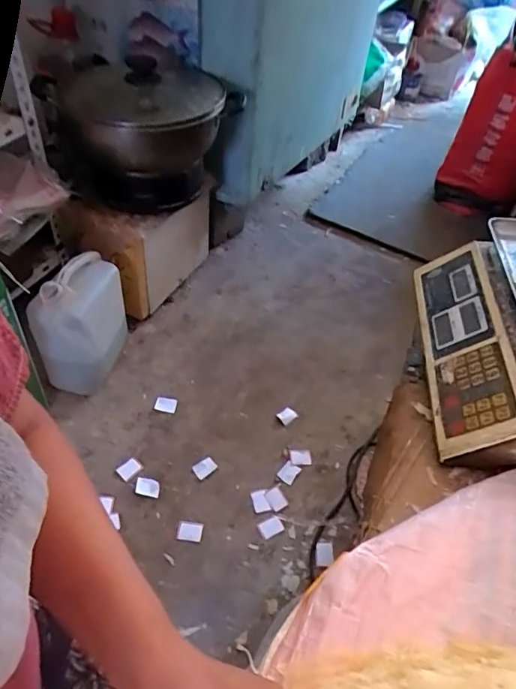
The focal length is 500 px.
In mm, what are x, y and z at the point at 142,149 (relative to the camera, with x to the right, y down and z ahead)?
(-231, -391, 1012)

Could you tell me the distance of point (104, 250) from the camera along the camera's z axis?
1141 mm

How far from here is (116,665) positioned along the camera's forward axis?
29.2 cm

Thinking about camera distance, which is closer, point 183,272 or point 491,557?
point 491,557

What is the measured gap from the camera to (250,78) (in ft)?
3.80

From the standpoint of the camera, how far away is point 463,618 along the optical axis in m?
0.39

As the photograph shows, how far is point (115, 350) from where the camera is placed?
112.1 centimetres

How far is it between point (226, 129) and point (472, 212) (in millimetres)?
932

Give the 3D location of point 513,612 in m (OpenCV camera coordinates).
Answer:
(0.198, 0.208, 0.390)

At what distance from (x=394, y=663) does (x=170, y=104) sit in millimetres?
967

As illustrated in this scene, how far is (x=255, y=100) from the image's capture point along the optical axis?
118.9 centimetres

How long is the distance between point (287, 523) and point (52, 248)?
79.1cm

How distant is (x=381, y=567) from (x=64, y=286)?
0.78 meters

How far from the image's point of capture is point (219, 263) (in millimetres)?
1484

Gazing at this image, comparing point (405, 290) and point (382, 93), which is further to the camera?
point (382, 93)

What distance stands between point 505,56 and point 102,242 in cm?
121.4

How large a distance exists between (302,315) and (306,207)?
0.58 m

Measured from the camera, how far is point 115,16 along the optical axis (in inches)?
48.87

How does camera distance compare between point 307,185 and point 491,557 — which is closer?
point 491,557

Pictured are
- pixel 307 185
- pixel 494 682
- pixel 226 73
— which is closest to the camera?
pixel 494 682

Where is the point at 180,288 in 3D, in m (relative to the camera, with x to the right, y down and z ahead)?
(-0.216, -0.156, 1.402)

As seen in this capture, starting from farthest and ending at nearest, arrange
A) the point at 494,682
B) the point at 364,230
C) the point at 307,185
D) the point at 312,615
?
the point at 307,185
the point at 364,230
the point at 312,615
the point at 494,682

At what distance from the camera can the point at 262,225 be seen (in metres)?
1.61
